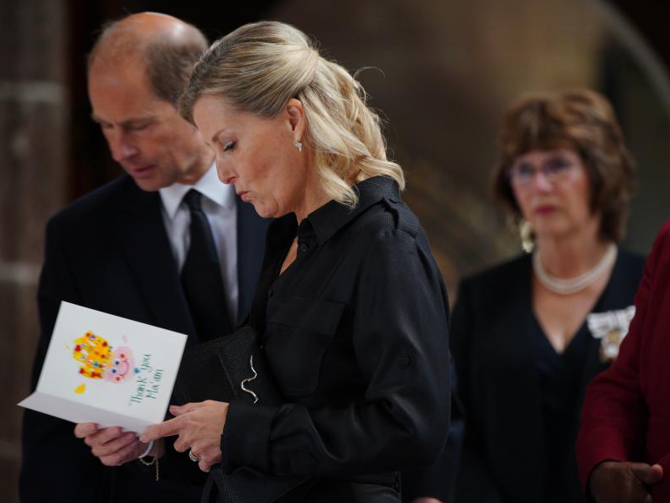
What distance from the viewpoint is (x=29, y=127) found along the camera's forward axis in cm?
913

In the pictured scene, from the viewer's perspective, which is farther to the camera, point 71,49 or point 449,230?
point 449,230

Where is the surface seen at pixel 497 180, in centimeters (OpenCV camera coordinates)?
(60, -26, 753)

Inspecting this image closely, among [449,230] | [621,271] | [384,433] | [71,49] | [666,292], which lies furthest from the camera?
[449,230]

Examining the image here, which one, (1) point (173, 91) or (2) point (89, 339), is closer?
(2) point (89, 339)

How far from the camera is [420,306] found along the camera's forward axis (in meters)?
3.87

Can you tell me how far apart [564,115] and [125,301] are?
8.03 feet

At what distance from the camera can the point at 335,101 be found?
417 cm

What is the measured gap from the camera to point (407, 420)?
372 cm

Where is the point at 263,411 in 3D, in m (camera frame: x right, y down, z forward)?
(-0.13, 0.30, 3.88)

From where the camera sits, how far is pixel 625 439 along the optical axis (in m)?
4.63

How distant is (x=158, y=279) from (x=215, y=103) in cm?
119

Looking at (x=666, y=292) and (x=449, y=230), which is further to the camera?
(x=449, y=230)

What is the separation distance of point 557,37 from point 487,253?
6.43 feet

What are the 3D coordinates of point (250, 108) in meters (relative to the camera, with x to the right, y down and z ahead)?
(-0.17, -0.28, 4.03)

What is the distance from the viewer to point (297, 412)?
3.84 m

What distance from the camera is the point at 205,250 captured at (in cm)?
525

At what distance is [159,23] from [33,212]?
3.68 meters

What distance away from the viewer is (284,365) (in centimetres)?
405

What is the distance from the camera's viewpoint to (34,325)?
9111mm

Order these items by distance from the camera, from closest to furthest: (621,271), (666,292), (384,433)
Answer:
1. (384,433)
2. (666,292)
3. (621,271)

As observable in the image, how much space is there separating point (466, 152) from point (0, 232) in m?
8.75

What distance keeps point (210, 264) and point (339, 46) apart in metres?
12.3
